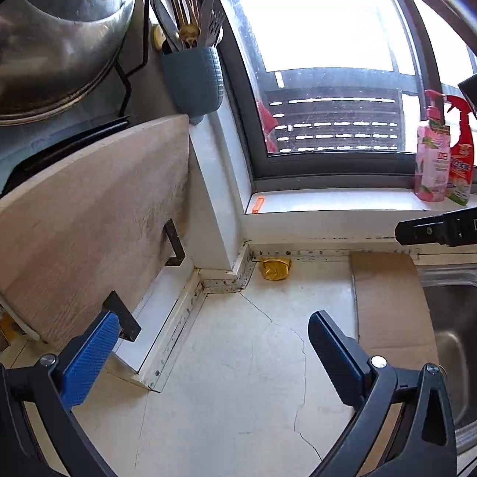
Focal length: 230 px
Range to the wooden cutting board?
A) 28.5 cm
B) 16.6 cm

B

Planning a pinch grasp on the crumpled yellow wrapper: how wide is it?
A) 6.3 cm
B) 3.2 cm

A

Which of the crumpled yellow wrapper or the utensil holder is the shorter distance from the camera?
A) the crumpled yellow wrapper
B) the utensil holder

B

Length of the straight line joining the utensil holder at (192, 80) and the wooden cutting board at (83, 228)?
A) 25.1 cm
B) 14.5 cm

A

